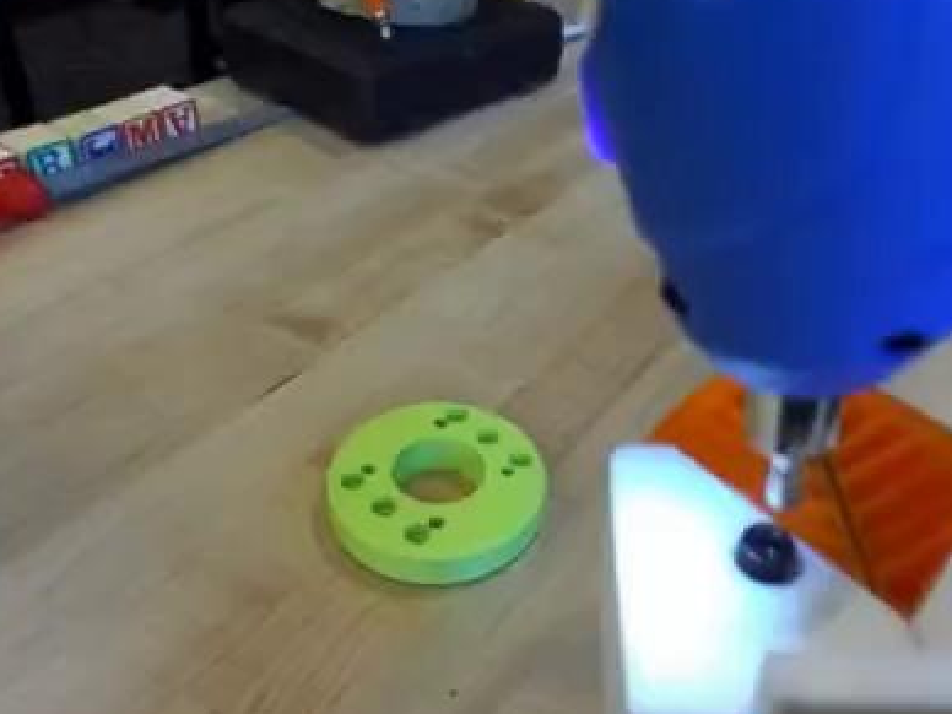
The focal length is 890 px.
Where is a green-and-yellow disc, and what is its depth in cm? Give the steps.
Pixel: (437, 477)
Opposite edges: (327, 493), (545, 493)
Span in the image = 545 − 327 = 218 px
True span ≈ 8.6 cm
Depth = focal length × true span ÷ span in the image = 890 × 8.6 ÷ 218 = 35.1 cm
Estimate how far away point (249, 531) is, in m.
0.354
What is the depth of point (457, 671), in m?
0.315
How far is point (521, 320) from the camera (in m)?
0.491
